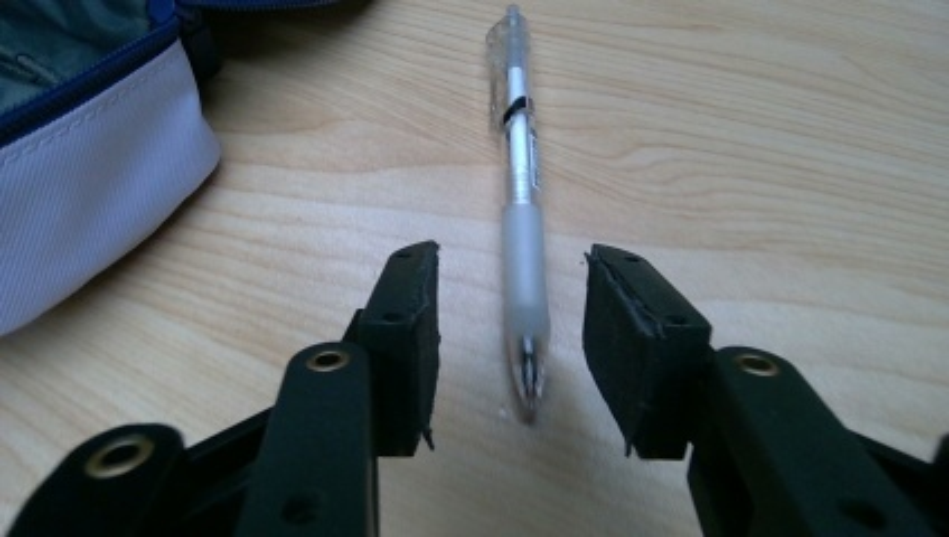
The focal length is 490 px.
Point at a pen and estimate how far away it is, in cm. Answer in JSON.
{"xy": [515, 213], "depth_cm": 14.2}
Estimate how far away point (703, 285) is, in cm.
13.5
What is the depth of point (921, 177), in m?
0.152
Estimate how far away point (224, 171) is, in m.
0.158
